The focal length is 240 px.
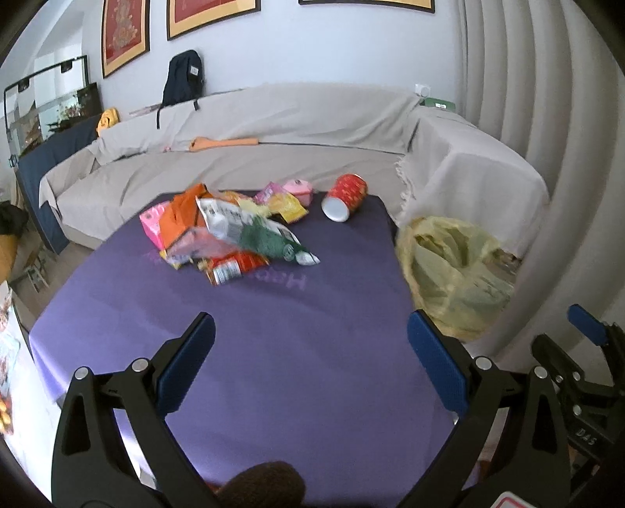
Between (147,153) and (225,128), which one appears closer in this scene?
(225,128)

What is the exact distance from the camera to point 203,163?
0.84 metres

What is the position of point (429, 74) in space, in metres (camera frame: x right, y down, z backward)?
(0.612, -0.894, -0.870)

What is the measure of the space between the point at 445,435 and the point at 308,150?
0.94 meters

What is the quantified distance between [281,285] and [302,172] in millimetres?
489

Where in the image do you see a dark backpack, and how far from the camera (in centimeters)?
(184, 76), 99.1 centimeters

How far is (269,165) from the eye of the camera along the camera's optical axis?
0.76 meters

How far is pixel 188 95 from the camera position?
1038 millimetres

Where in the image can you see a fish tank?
[47,106]

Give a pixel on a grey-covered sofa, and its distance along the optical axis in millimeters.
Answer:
(297, 133), 1002 millimeters

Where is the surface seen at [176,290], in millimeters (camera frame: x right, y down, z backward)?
(-183, 56, -290)

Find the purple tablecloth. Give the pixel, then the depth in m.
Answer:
(274,352), 0.225 m

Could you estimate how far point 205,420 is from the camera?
16.0 centimetres

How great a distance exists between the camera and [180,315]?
0.843ft

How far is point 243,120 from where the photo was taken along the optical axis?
1025mm

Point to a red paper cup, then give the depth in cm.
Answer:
(346, 192), 41.6 cm

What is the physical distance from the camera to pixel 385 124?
2.908 ft

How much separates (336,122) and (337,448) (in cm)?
107.7

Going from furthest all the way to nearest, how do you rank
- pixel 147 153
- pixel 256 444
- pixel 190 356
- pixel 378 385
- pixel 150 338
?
1. pixel 147 153
2. pixel 150 338
3. pixel 378 385
4. pixel 256 444
5. pixel 190 356

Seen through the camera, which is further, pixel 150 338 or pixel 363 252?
pixel 363 252

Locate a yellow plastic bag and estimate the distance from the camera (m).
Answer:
(453, 270), 0.319 m

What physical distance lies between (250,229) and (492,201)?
49.4cm

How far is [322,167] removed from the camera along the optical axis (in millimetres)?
733
